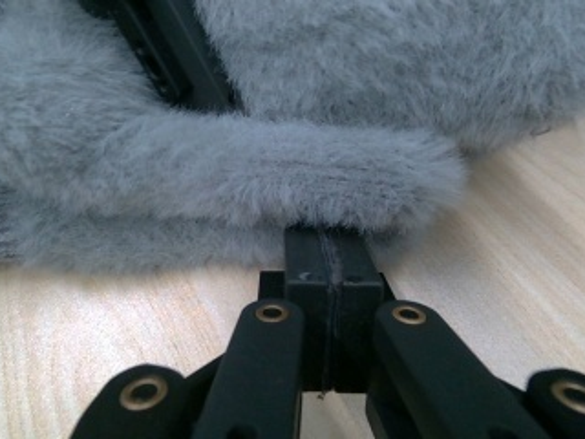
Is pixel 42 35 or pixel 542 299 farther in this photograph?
pixel 542 299

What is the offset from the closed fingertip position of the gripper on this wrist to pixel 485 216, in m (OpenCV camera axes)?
(0.054, -0.007, 0.010)

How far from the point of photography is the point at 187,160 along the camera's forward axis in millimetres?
84

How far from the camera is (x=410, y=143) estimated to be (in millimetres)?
86

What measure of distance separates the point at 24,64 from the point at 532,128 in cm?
11.1

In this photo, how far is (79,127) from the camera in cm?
8.2

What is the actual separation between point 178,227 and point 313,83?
1.82 inches

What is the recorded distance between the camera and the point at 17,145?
8.1cm

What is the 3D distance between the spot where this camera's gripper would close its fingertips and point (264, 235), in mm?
21

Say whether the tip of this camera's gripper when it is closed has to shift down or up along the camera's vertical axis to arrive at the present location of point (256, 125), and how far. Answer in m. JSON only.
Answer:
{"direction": "up", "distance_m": 0.027}

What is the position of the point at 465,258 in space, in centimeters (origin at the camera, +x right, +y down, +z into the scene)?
(5.0, 1.1, 11.7)

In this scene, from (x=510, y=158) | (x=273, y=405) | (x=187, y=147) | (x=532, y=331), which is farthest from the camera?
(x=510, y=158)

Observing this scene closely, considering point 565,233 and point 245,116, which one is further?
point 565,233

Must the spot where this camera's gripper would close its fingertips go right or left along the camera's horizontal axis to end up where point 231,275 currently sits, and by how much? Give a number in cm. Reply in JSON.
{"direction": "left", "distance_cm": 1.9}

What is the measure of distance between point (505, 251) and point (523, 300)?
0.048ft

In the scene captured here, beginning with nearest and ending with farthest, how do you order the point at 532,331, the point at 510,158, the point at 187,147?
the point at 187,147 < the point at 532,331 < the point at 510,158

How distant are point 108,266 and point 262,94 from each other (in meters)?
0.06

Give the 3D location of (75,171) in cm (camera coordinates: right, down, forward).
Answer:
(-4.7, -1.1, 8.4)

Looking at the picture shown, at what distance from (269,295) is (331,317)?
1.5 centimetres

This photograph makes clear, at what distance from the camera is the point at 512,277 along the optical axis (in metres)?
0.12

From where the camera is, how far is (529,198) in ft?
0.41

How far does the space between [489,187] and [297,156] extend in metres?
0.07

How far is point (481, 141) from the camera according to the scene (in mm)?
90

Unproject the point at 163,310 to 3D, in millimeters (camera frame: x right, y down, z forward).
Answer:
(-37, 26, 113)

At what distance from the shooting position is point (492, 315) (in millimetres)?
110

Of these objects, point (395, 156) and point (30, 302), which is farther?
point (30, 302)

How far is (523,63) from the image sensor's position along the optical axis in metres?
0.08
